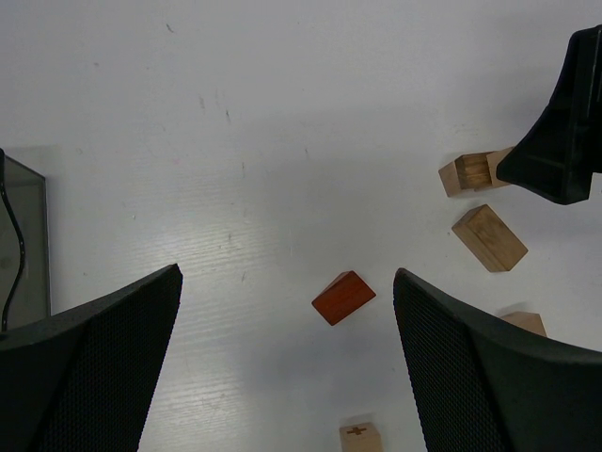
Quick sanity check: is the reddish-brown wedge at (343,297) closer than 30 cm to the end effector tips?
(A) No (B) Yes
(B)
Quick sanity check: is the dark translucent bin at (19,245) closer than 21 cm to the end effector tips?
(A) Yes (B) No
(B)
